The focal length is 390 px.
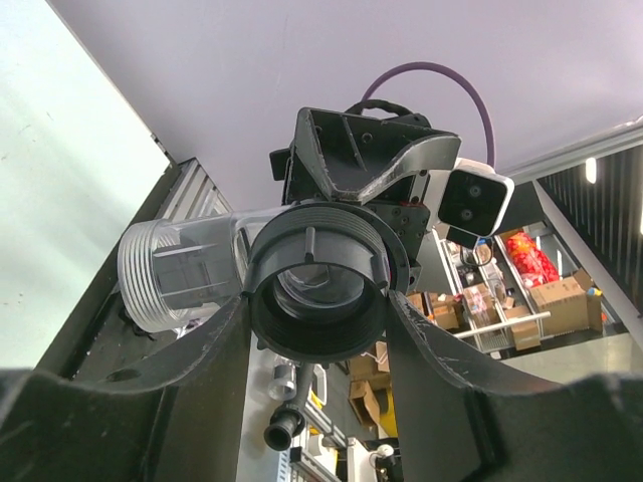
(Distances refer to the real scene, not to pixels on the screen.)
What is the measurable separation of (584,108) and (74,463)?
930 mm

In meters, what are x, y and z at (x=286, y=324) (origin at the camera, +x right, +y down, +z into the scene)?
(-0.016, 0.033, 0.162)

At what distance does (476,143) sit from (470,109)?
0.076 m

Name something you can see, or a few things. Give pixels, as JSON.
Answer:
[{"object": "black ring nut", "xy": [316, 301]}]

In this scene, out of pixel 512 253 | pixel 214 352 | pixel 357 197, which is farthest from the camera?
pixel 512 253

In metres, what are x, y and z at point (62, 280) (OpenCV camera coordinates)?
(-0.311, 0.043, 0.461)

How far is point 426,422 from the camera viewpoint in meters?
0.080

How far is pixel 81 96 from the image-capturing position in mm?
585

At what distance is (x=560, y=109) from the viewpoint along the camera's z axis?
0.753m

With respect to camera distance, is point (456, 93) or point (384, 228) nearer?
point (384, 228)

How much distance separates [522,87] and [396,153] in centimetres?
65.5

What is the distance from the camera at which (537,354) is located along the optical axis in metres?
3.993

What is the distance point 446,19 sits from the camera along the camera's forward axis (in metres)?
0.651

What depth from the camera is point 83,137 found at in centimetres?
56.4

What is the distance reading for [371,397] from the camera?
3.689m

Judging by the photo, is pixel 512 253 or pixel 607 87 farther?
pixel 512 253

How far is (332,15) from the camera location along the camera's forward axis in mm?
649

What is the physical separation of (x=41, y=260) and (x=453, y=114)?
705 mm
